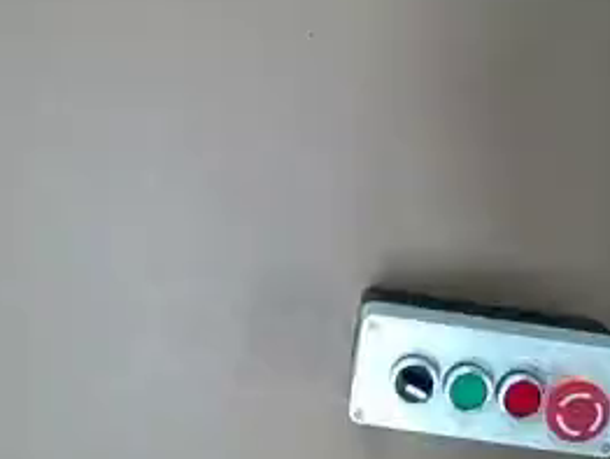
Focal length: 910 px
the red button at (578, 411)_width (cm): 3.8
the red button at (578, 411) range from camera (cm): 54.3
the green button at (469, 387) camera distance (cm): 54.9
